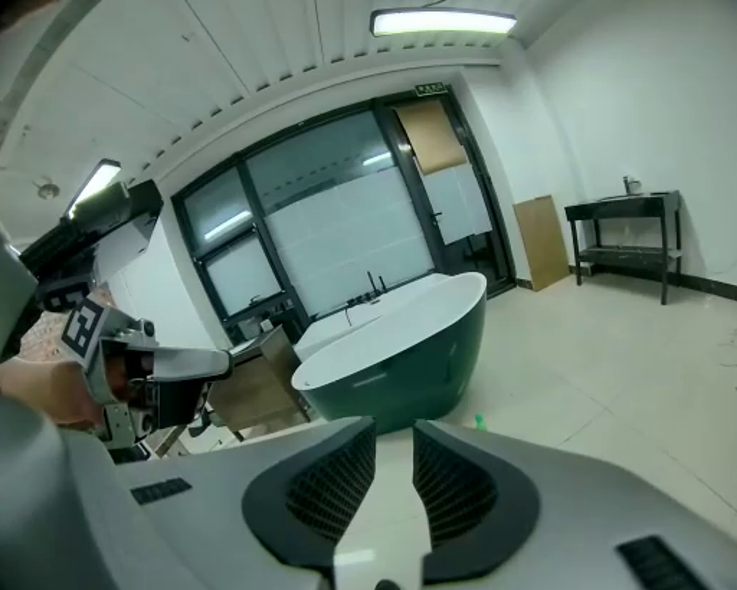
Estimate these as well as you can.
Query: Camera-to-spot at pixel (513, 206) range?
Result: 1.81 metres
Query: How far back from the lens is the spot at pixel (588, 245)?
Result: 1.56 metres
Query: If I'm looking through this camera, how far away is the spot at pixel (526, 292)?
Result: 1.99 metres
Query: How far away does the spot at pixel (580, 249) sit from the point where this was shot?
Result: 1.61 metres
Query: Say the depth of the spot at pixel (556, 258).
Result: 1.83 metres
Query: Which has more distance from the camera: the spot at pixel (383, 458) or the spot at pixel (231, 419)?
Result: the spot at pixel (231, 419)
